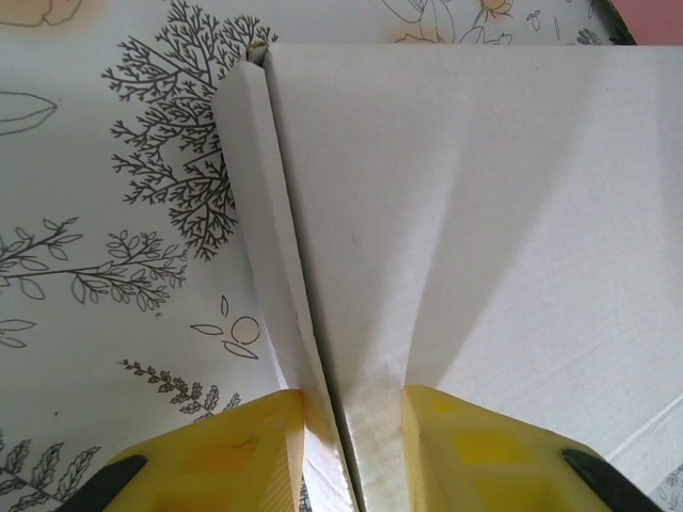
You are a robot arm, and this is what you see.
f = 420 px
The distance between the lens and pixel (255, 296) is 11 cm.
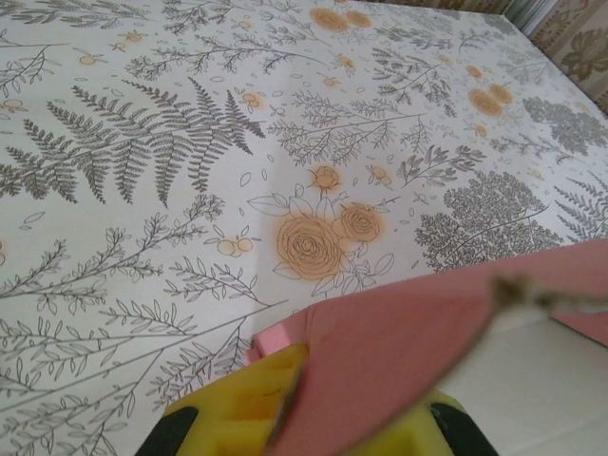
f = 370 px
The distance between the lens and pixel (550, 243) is 29 cm.
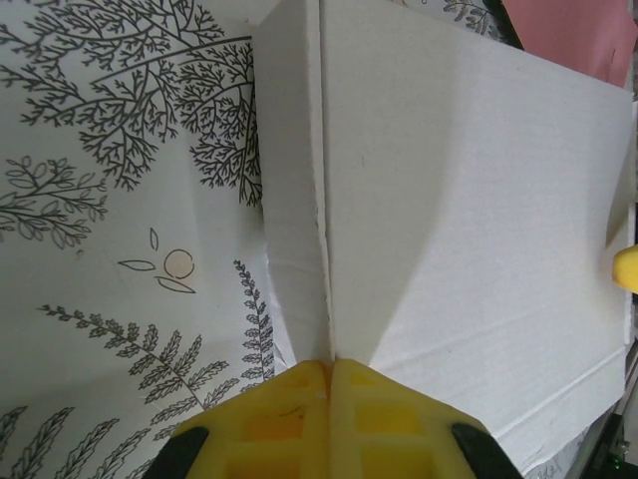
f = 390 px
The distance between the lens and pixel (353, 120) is 9 cm.
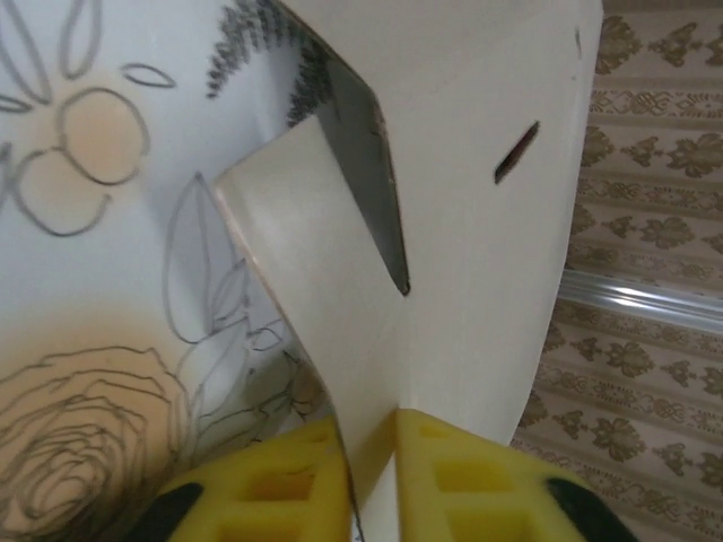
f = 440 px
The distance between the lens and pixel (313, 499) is 6 cm.
